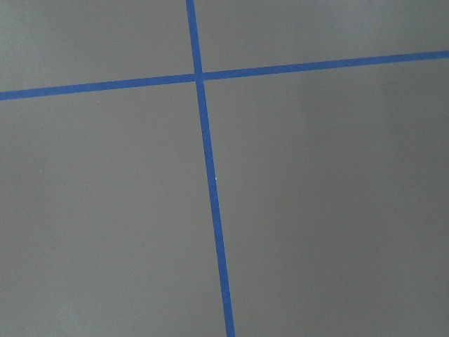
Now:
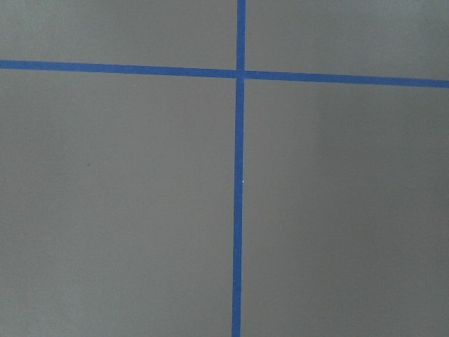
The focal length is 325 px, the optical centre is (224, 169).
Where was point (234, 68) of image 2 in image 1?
[192, 72]
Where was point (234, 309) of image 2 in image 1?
[225, 302]
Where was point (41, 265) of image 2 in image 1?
[32, 287]
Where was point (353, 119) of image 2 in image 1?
[313, 104]
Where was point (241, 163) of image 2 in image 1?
[212, 161]
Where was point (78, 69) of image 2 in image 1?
[42, 93]
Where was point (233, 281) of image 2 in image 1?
[220, 276]
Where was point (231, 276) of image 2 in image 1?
[217, 271]
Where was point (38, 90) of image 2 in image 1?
[6, 120]
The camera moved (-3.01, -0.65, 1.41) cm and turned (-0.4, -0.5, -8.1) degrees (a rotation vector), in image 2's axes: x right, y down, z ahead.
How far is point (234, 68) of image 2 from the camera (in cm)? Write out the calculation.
In image 1: (192, 72)
Lens distortion: small
Without the rotation = (192, 72) rotated by (0.4, 0.5, 8.1) degrees = (209, 66)
Disparity in x = 209 - 234 = -25 px
Pixels from centre = 209 - 224 = -15 px
Depth = (focal length * move right - pixels from centre * move ahead) / disparity = (325 * (-3.01) - (-15) * 1.41) / (-25) = (-978.25 - (-21.15)) / (-25) = -957.1 / (-25) = 38.3 cm
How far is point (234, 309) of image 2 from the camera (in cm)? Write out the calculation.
In image 1: (225, 302)
Lens distortion: small
Without the rotation = (225, 302) rotated by (0.4, 0.5, 8.1) degrees = (209, 298)
Disparity in x = 209 - 234 = -25 px
Pixels from centre = 209 - 224 = -15 px
Depth = (focal length * move right - pixels from centre * move ahead) / disparity = (325 * (-3.01) - (-15) * 1.41) / (-25) = (-978.25 - (-21.15)) / (-25) = -957.1 / (-25) = 38.3 cm
